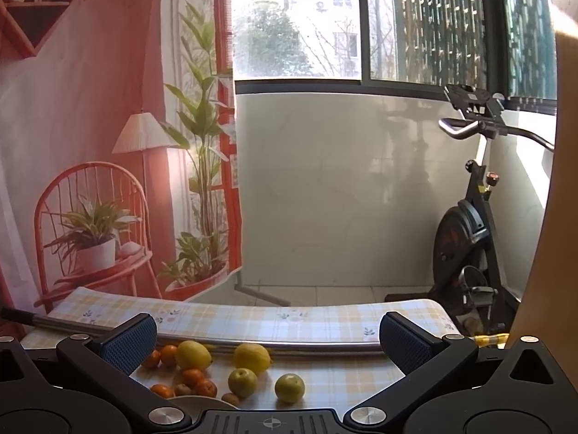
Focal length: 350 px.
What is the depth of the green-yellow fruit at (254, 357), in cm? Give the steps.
Actual span ~ 6.3 cm
Edge pixels: (234, 351), (270, 363)
Apparent span = sqrt((270 - 234)**2 + (363 - 351)**2) = 38 px
Distance = focal length * actual span / apparent span = 350 * 6.3 / 38 = 58.0 cm
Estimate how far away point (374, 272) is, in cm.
172.6
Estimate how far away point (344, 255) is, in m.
1.707
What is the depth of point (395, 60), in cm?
151.8
